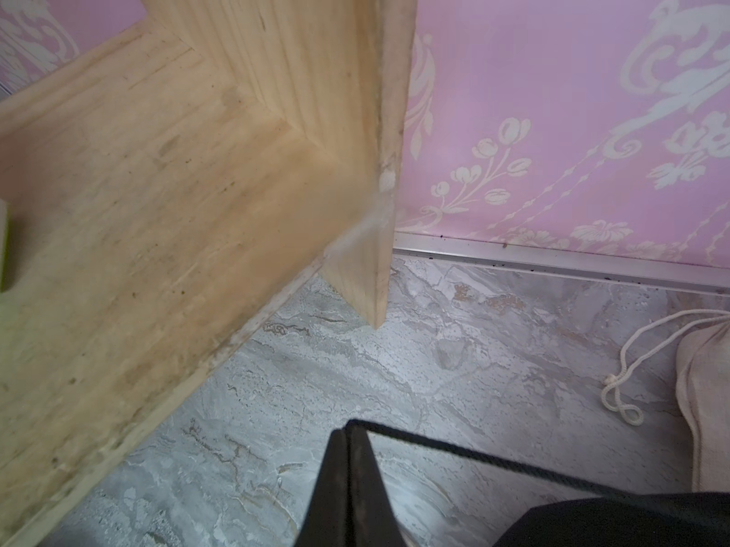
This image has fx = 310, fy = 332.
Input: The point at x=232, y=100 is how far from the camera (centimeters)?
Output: 15.0 cm
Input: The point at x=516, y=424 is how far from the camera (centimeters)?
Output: 28.7 cm
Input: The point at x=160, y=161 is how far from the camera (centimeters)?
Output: 13.7 cm
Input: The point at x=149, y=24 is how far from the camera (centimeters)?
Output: 18.0 cm
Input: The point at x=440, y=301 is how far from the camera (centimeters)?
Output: 33.4 cm
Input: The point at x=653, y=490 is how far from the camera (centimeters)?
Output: 26.6 cm
